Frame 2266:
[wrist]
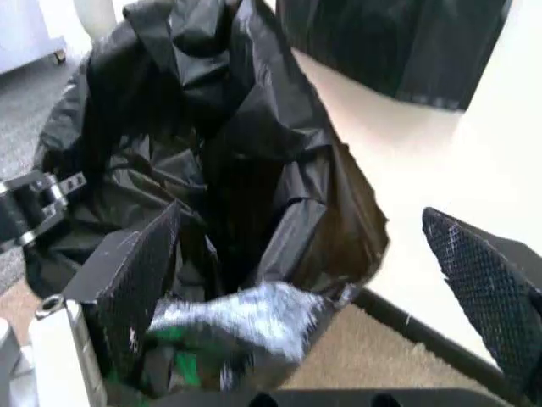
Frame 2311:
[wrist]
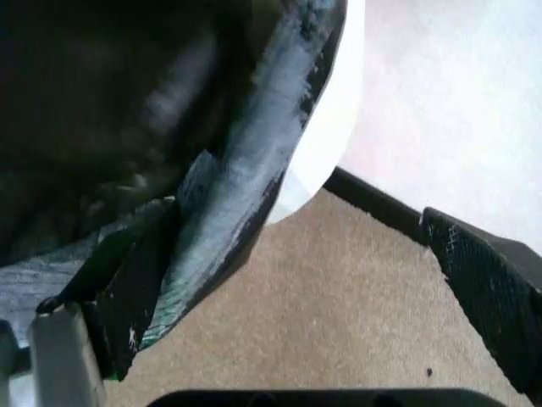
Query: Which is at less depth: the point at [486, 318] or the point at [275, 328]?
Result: the point at [486, 318]
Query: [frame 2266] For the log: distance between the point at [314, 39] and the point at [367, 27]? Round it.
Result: 8 cm
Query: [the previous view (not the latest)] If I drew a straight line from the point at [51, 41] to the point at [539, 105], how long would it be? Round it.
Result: 140 cm
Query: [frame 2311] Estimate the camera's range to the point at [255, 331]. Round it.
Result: 43 cm
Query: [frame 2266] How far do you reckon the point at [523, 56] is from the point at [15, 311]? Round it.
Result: 89 cm
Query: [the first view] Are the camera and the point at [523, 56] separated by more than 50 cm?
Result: no
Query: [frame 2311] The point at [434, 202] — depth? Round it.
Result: 49 cm
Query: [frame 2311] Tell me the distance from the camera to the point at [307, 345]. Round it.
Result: 43 cm
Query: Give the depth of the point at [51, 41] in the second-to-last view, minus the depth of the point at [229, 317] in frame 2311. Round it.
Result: 58 cm
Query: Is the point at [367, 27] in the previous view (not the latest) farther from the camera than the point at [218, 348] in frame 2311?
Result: no
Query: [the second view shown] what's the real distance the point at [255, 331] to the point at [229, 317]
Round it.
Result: 5 cm
